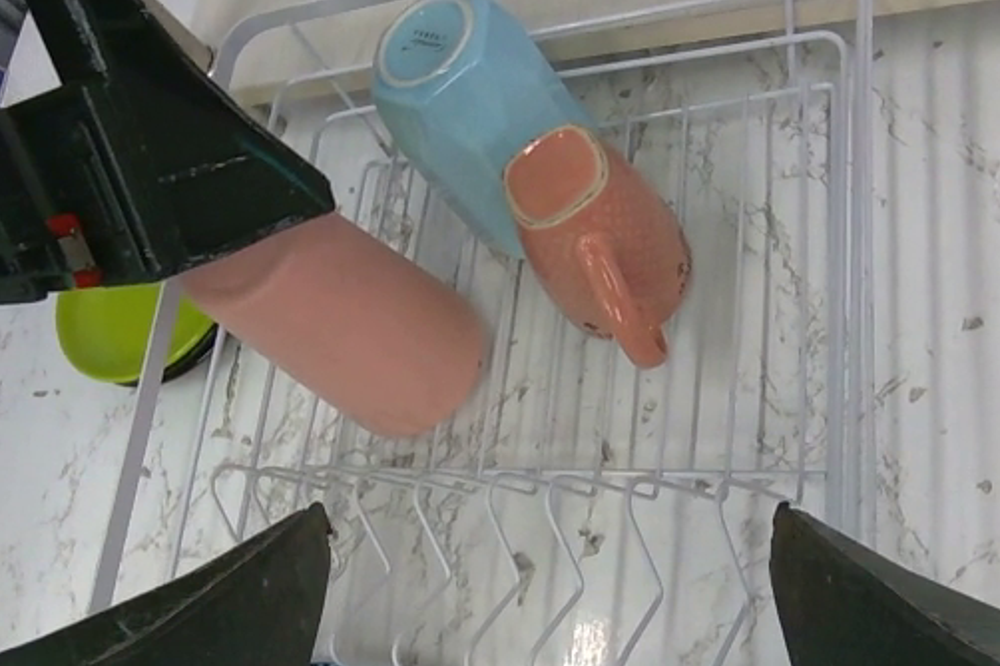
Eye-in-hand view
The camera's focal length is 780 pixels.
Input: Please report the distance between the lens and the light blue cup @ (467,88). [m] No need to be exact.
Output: approximately 0.31 metres
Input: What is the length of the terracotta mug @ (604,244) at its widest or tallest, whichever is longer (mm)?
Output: approximately 92 millimetres
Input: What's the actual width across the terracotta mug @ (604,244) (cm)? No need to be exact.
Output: approximately 6 centimetres
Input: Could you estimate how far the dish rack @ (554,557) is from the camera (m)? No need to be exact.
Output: approximately 0.38 metres
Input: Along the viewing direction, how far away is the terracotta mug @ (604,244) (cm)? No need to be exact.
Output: approximately 30 centimetres
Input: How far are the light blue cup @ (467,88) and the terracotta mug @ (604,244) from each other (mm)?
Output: approximately 85 millimetres
